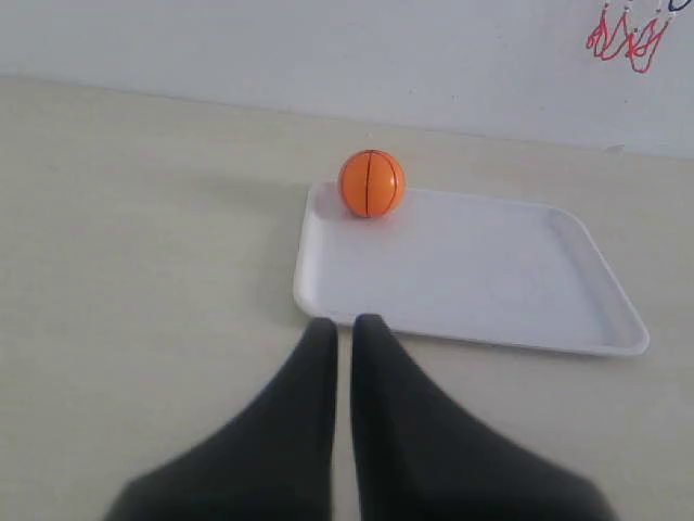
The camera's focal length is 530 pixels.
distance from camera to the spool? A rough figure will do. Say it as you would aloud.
Not in this picture.
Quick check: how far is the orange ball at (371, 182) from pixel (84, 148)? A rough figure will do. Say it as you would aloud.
Two hundred ninety-six millimetres.
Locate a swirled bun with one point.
Not in this picture.
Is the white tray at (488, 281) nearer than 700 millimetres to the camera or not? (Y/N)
Y.
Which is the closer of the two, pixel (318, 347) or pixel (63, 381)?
Pixel (318, 347).
